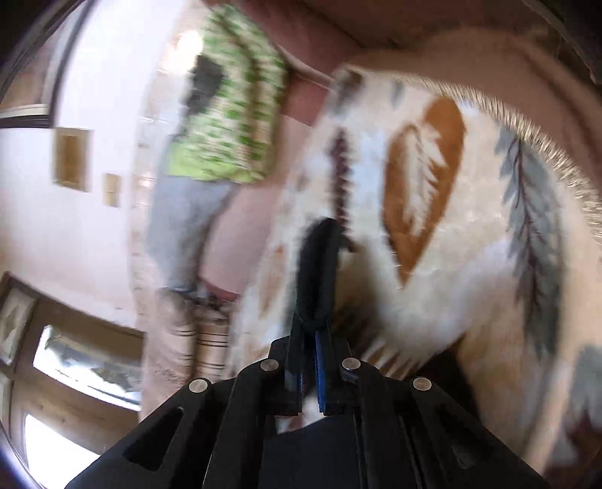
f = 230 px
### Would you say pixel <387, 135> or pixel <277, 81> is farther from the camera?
pixel <277, 81>

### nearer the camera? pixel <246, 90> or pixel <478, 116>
pixel <478, 116>

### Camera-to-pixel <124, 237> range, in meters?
0.915 meters

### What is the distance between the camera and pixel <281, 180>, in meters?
0.563 meters

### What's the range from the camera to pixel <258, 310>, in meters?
0.507 meters

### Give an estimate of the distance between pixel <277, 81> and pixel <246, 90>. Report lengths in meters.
0.079 meters

